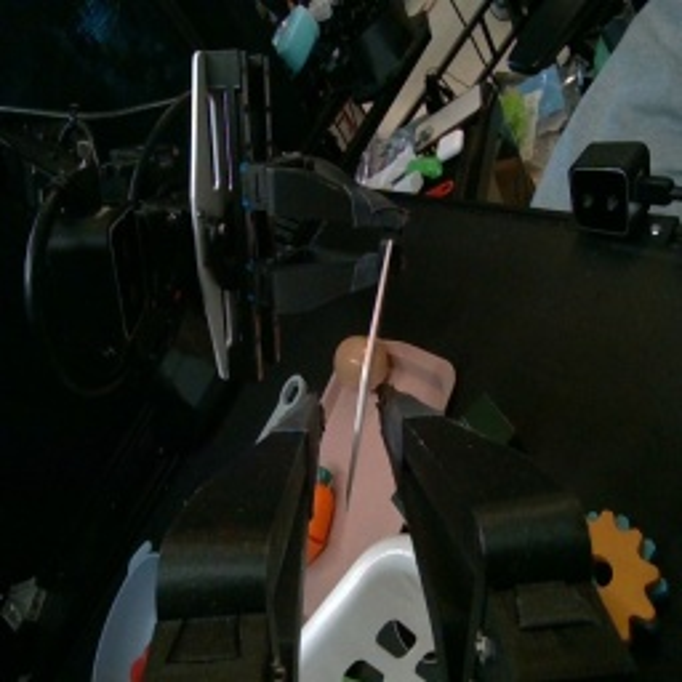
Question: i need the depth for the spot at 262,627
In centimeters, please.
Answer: 6.9

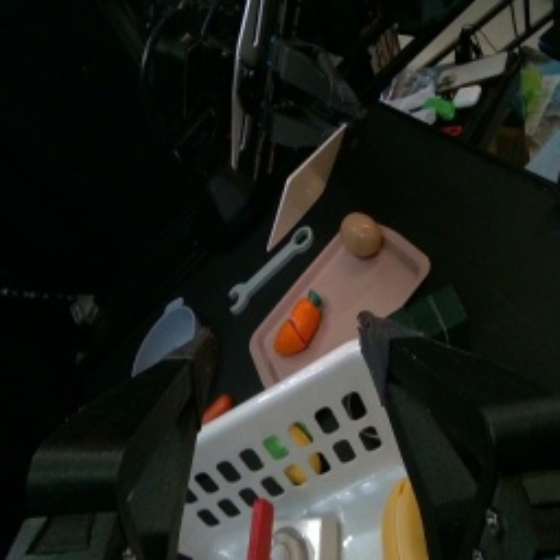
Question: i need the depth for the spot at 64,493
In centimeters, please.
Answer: 6.8

